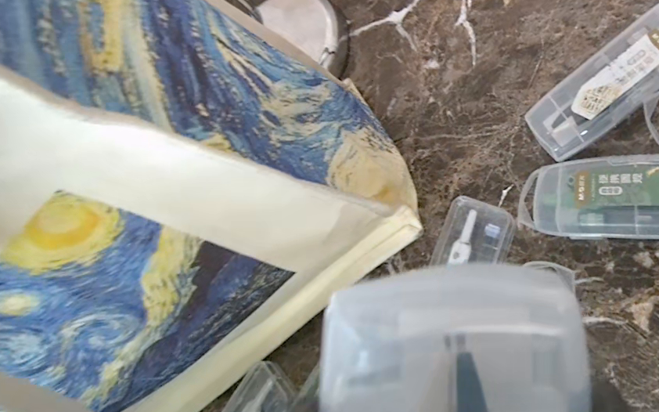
The estimated depth of pixel <52, 13> from the camera is 20 centimeters.
In camera coordinates, pixel <410, 193> has a depth of 38 centimeters.
The camera is separated from pixel <275, 308> by 38 centimeters.
Given pixel <78, 177> and pixel <623, 104>, the farther one from the lens is pixel <623, 104>.
The range from the camera to pixel <492, 37> is 38 centimeters.
Going straight from pixel <492, 37> to pixel <52, 13> covers 29 centimeters.
